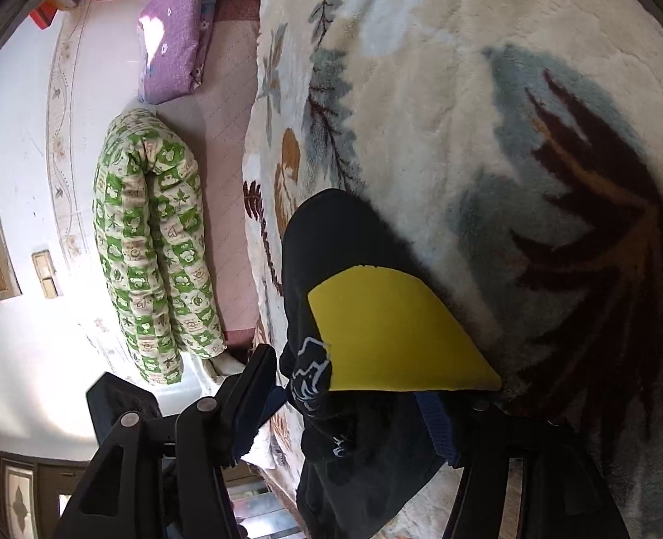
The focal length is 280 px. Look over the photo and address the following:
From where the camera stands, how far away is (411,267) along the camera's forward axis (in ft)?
0.403

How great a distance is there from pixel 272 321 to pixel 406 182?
0.365 metres

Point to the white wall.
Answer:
(20,138)

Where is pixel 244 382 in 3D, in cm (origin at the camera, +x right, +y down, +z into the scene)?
(-3.2, 4.1, 9.3)

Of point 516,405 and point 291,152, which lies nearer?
point 516,405

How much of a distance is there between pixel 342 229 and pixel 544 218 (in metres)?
0.083

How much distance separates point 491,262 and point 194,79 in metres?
0.479

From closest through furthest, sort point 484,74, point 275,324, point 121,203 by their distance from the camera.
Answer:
1. point 484,74
2. point 121,203
3. point 275,324

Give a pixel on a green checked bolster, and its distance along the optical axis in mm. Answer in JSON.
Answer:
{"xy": [156, 247], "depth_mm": 412}

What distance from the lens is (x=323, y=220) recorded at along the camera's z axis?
0.428 feet

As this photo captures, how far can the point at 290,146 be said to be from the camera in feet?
0.828

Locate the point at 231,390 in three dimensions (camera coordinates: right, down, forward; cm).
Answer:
(-3.6, 4.3, 8.8)

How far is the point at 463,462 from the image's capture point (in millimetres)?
63

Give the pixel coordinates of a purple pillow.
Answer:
(174,38)

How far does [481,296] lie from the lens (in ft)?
0.294

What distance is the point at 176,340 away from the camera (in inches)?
20.70

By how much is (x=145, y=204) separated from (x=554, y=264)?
453mm

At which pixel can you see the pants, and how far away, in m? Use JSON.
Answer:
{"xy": [332, 260], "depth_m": 0.114}

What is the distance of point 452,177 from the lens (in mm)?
93

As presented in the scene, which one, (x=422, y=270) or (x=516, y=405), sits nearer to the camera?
(x=516, y=405)

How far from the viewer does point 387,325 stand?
8.6cm
